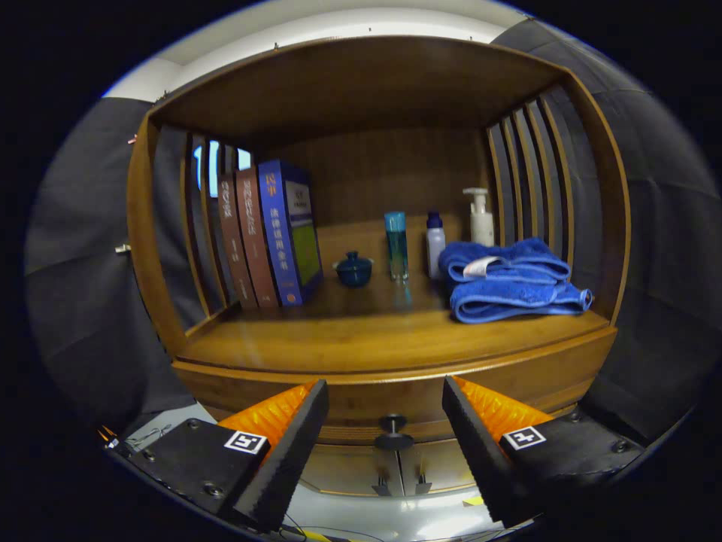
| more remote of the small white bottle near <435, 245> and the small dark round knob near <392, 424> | the small white bottle |
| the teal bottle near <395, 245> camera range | 42.0 centimeters |
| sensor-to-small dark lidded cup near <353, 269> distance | 41.4 centimeters |
